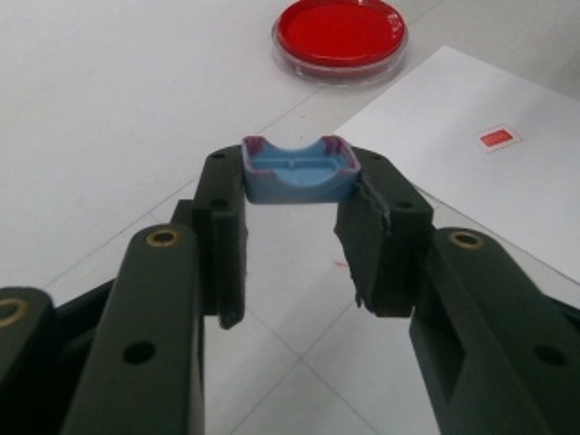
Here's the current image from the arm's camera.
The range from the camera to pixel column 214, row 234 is 7.3 centimetres.
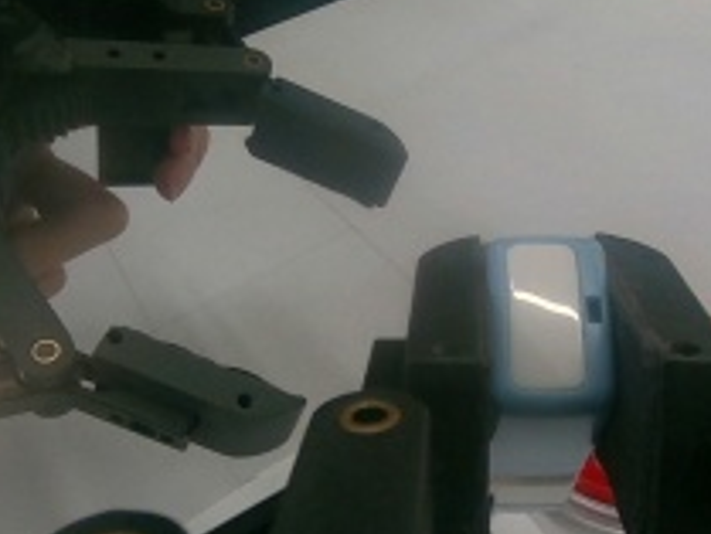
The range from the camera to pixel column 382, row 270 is 30.4 centimetres.
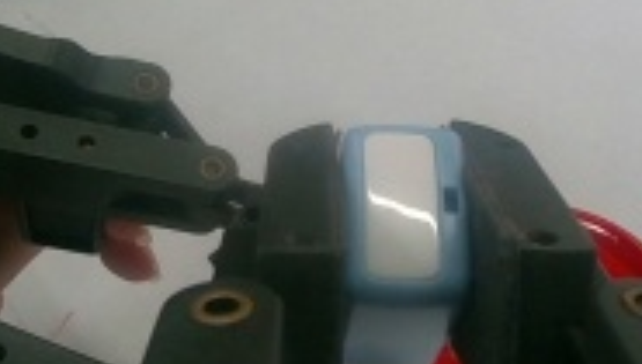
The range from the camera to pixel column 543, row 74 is 30.5 centimetres.
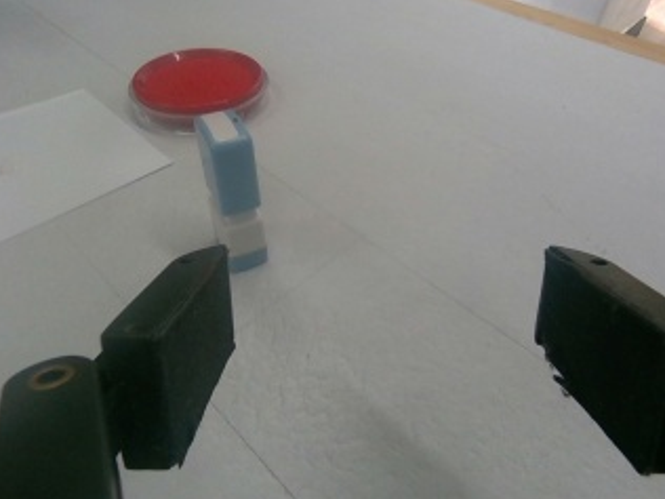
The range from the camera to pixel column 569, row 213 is 21.7 centimetres.
